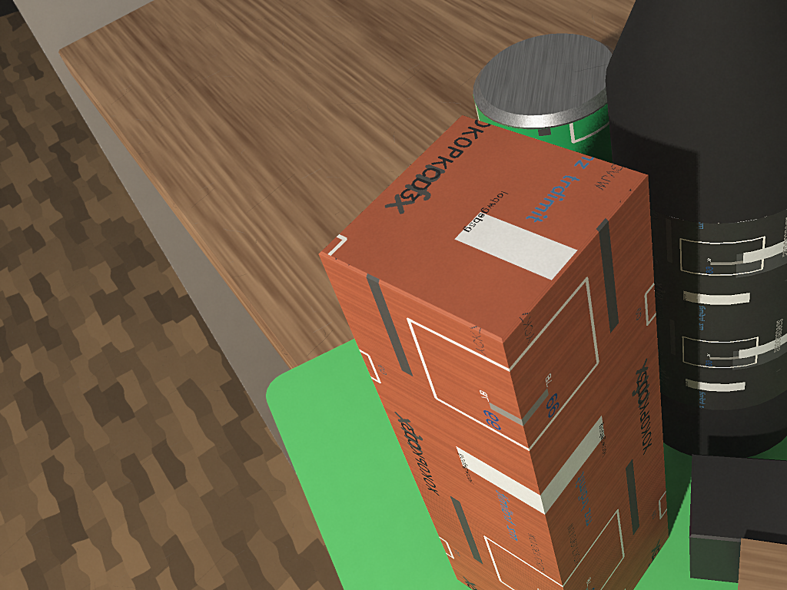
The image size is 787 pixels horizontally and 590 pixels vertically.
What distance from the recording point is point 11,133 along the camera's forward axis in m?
2.553

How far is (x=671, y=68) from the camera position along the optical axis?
0.289 m

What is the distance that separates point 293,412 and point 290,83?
1.026ft

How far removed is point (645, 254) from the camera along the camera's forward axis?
10.76 inches

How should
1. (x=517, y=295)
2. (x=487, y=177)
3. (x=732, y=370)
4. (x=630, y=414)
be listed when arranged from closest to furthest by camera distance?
(x=517, y=295) → (x=487, y=177) → (x=630, y=414) → (x=732, y=370)

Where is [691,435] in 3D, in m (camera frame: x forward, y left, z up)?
(0.415, -0.132, -0.062)

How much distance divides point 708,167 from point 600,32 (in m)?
0.396

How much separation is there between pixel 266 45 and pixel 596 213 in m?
0.566

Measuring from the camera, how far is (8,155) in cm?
248.1

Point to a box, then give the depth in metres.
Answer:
(516, 355), 0.236 metres

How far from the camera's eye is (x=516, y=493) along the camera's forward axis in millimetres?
293

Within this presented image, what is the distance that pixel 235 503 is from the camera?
1.575 metres

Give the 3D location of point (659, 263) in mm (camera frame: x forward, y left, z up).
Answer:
(345, -98, 11)

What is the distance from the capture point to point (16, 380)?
190.1 centimetres

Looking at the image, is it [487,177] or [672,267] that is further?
[672,267]

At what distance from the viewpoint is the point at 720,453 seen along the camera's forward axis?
41.9cm

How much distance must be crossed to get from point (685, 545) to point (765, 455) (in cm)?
5.7

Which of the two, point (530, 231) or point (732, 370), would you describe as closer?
point (530, 231)
